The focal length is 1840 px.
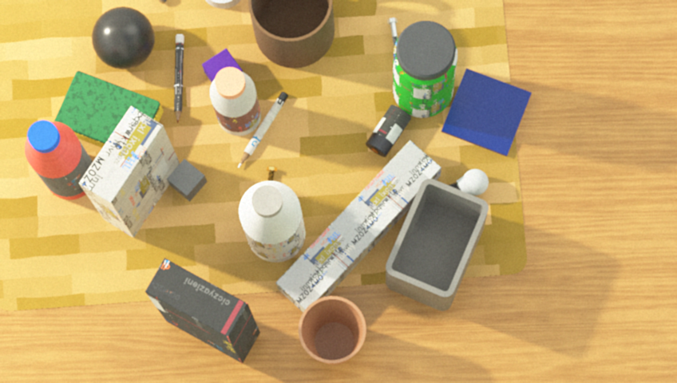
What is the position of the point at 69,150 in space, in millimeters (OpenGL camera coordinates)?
(-267, 41, -1824)

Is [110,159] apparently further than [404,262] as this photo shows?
No

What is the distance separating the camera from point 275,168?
193.8 cm

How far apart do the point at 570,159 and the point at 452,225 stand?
0.14 metres

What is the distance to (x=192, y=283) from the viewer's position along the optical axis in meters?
1.74

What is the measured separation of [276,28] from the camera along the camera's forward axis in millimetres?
1978

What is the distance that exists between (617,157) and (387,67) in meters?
0.26

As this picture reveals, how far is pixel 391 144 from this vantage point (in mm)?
1930

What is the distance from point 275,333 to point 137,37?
1.114 feet

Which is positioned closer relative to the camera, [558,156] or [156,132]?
[156,132]

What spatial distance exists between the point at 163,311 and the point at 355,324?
0.640 feet

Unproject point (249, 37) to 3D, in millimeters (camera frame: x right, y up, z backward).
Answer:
(-96, 165, -1980)

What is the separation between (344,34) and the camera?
197.8 cm

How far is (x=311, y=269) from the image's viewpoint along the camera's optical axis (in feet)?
6.17

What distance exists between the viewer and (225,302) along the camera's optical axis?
1733 millimetres

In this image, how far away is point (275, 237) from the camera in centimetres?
181.3
